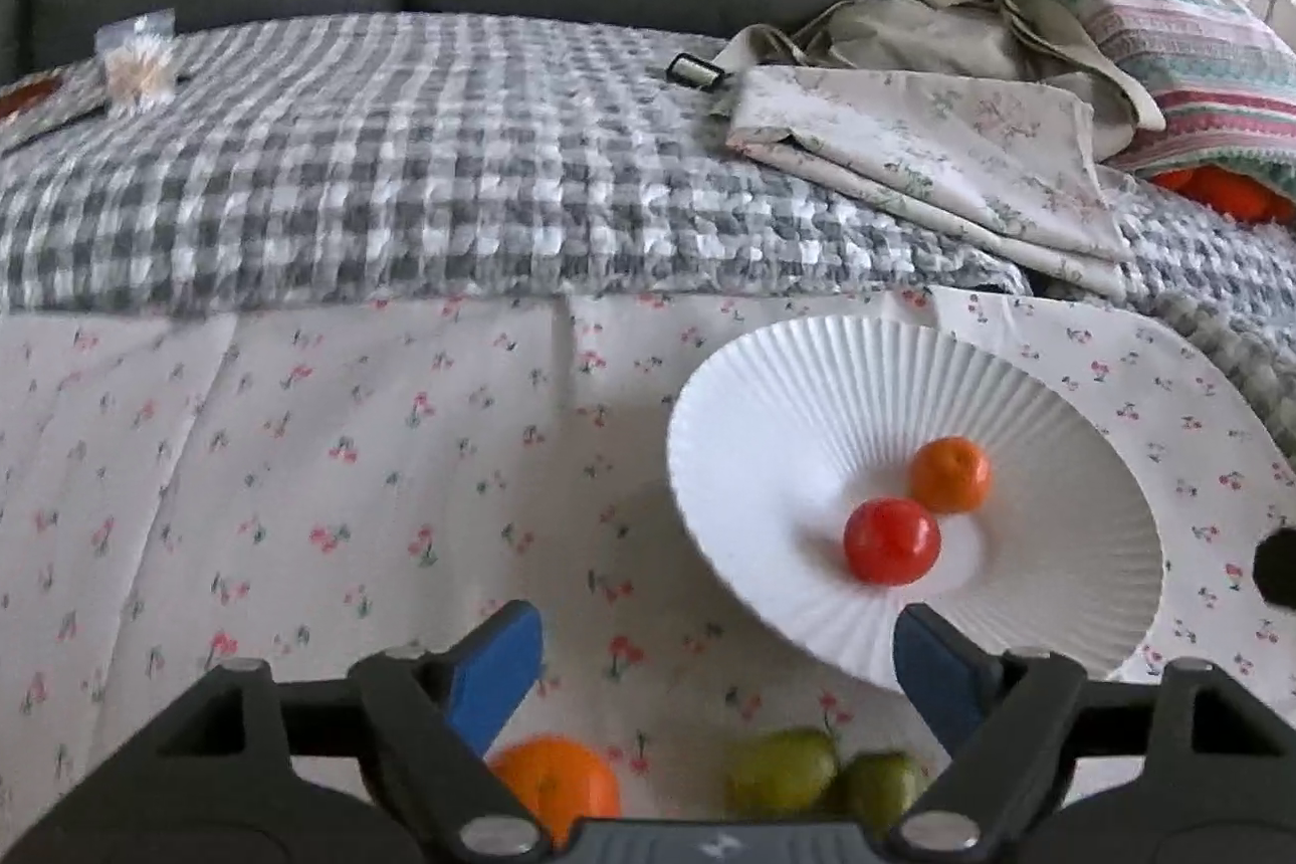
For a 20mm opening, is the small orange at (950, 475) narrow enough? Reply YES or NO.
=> NO
